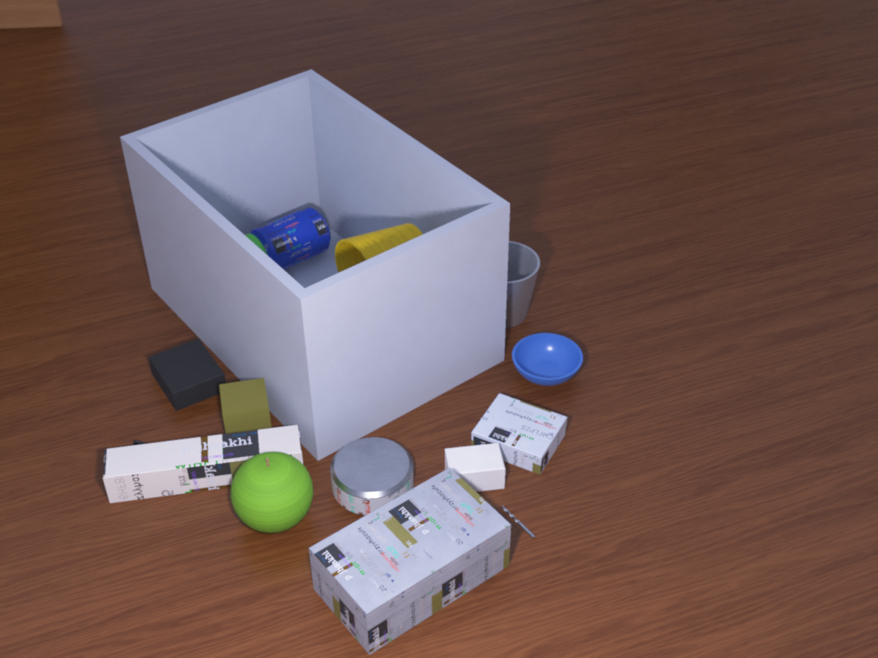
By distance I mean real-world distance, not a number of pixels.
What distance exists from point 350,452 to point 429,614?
20.0 cm

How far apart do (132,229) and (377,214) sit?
0.362 meters

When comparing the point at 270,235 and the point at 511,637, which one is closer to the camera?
the point at 511,637

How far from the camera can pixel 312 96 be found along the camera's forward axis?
4.788ft

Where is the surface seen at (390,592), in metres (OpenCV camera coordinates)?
(-0.043, 0.234, 1.040)

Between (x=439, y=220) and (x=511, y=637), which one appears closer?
(x=511, y=637)

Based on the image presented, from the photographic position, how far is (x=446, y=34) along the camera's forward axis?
2.017m

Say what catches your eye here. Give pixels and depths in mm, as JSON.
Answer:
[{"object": "box", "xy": [521, 432], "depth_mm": 1242}, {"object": "block", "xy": [245, 406], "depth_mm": 1244}]

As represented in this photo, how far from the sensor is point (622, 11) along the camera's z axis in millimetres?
2083

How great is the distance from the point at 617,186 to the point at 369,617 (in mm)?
830

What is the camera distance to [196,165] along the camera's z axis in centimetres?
141.0

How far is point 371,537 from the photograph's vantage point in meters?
1.088

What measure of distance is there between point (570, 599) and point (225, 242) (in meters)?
0.496

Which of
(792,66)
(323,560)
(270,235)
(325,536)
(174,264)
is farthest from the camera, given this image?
(792,66)

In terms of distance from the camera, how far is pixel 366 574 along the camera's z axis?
3.464 feet

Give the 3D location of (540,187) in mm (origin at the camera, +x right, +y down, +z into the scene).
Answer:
(143, -199, 1650)

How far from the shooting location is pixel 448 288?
1.237 meters

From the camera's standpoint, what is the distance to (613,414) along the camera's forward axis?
1.300 m
